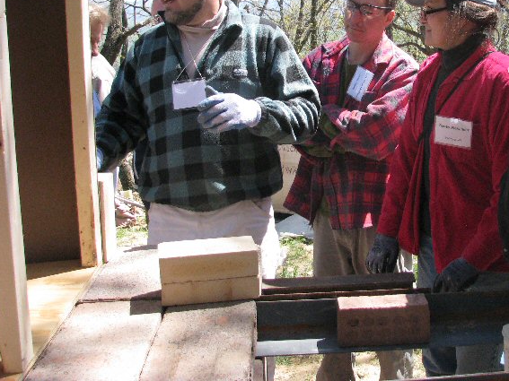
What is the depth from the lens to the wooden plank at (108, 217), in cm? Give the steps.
Edge pixels: (104, 172), (110, 260)
Real size across the view ≈ 26.6 cm
Size in pixels = √((110 − 104)² + (260 − 172)²) = 88 px
Focal length ≈ 650 px
Depth = focal length × real size / size in pixels = 650 × 26.6 / 88 = 196.5 cm
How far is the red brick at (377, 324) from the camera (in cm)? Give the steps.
Edge pixels: (336, 323), (430, 318)
Real size across the view ≈ 21.5 cm
Size in pixels = √((430 − 336)² + (323 − 318)²) = 94 px
Depth = focal length × real size / size in pixels = 650 × 21.5 / 94 = 148.7 cm
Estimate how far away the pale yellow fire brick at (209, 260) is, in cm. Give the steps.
Edge pixels: (158, 264), (260, 255)
Real size across the view ≈ 24.2 cm
Size in pixels = √((260 − 158)² + (264 − 255)²) = 102 px
Depth = focal length × real size / size in pixels = 650 × 24.2 / 102 = 154.2 cm
